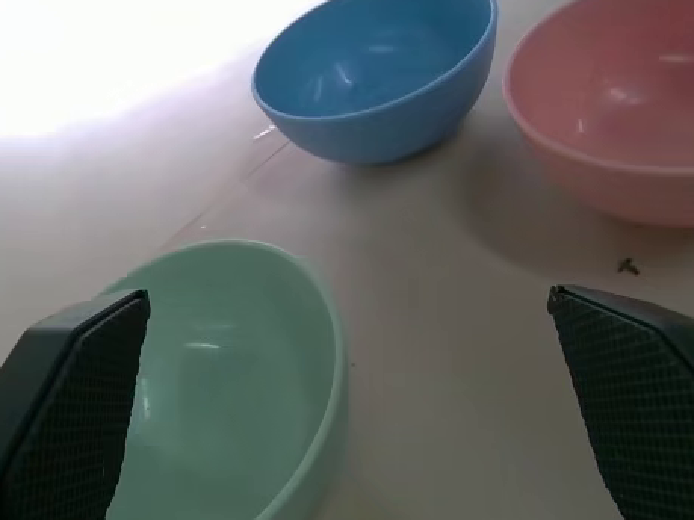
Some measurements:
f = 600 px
**Question:** Now find how far the point at (650, 467) is from the point at (419, 156). In inches, please.
**Answer:** 9.6

**Question:** Find the distance between the point at (607, 372) and the point at (587, 271). In inches, please.
**Answer:** 6.1

**Question:** Kindly provide the distance between the point at (227, 203) and the point at (607, 141). In inches, please.
**Answer:** 8.0

**Question:** does the point at (227, 203) sit further than 26 in away from the lens
Answer yes or no.
**Answer:** no

**Question:** Depth-wise, the point at (419, 156) or the point at (336, 340): which comes first?
**Answer:** point at (336, 340)

